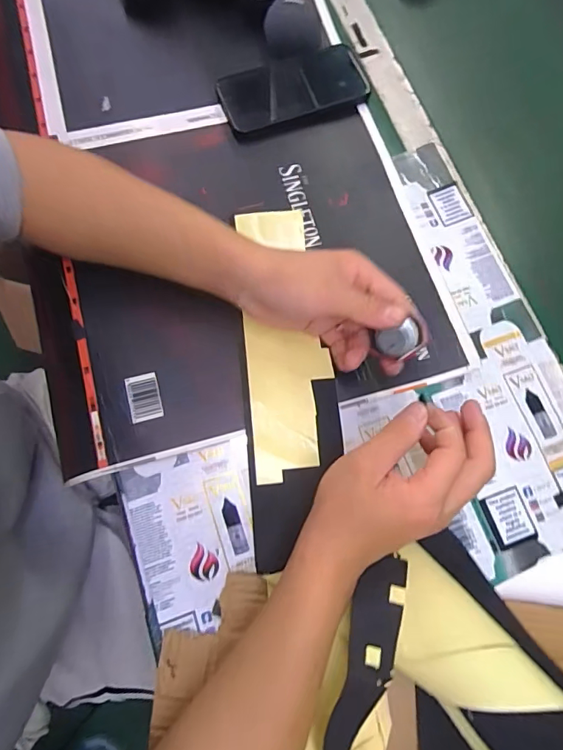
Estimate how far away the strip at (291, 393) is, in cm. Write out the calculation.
Edges: (259, 212), (280, 569)
Real span across the line of sight: about 29.5 cm
Span in pixels = sqrt((280 - 259)^2 + (569 - 212)^2) = 358 px
Focal length: about 460 px
Depth = focal length * real span / span in pixels = 460 * 29.5 / 358 = 37.9 cm
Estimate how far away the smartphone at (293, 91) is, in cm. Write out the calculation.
Edges: (223, 112), (364, 71)
Real span across the line of sight: about 14.8 cm
Span in pixels = sqrt((364 - 223)^2 + (112 - 71)^2) = 147 px
Depth = focal length * real span / span in pixels = 460 * 14.8 / 147 = 46.3 cm
